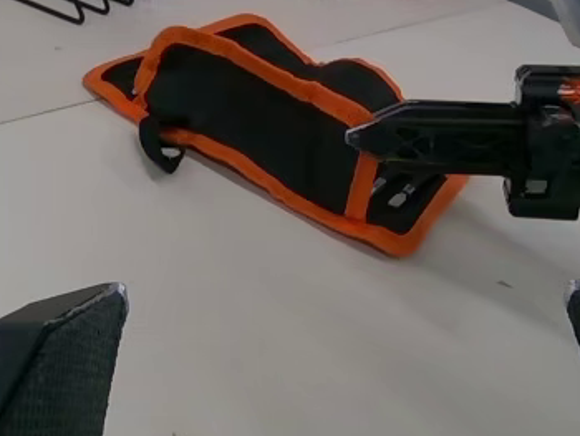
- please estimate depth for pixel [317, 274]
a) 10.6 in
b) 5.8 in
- a
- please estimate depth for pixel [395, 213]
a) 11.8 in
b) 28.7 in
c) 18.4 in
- a
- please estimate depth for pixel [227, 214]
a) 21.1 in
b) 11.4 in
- b
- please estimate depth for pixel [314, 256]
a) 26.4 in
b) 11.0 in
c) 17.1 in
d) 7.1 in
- b
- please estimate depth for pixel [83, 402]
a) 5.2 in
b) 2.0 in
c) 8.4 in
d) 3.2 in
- d
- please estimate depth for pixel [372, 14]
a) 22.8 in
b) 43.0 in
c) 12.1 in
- a
